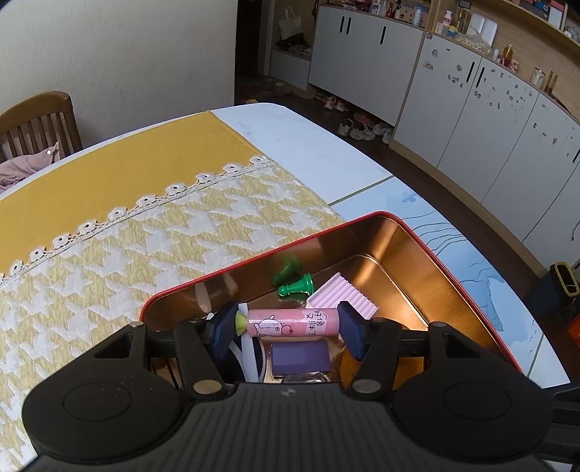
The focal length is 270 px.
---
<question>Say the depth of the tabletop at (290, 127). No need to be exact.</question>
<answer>0.39 m</answer>
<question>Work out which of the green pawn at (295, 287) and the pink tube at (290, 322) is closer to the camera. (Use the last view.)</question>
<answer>the pink tube</answer>
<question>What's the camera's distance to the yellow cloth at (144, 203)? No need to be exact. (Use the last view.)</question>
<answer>0.25 m</answer>
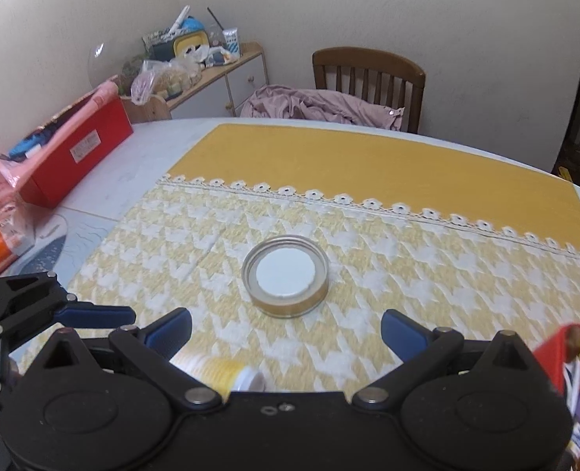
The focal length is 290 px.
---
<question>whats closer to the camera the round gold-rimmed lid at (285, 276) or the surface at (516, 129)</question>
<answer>the round gold-rimmed lid at (285, 276)</answer>
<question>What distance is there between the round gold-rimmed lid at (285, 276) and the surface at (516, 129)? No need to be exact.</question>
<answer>1.17 m</answer>
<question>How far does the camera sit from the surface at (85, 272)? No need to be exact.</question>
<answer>0.31 m</answer>
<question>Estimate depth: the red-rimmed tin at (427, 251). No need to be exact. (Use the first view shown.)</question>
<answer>0.17 m</answer>
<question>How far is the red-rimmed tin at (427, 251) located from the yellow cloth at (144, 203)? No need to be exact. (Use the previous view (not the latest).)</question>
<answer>0.26 m</answer>
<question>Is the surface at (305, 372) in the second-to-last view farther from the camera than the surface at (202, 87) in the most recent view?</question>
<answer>no</answer>
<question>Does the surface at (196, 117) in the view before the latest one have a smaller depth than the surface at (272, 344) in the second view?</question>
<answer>no</answer>
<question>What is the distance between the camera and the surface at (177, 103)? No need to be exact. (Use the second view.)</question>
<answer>0.65 m</answer>
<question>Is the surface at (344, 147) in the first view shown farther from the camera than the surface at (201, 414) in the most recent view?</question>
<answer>yes</answer>
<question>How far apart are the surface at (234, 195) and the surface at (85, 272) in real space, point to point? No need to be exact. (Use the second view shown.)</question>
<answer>0.23 m</answer>
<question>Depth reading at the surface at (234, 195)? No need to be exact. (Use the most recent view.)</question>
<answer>0.37 m</answer>
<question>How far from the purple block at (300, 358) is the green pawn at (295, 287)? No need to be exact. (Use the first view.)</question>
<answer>0.05 m</answer>
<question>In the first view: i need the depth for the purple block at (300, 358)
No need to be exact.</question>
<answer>0.16 m</answer>
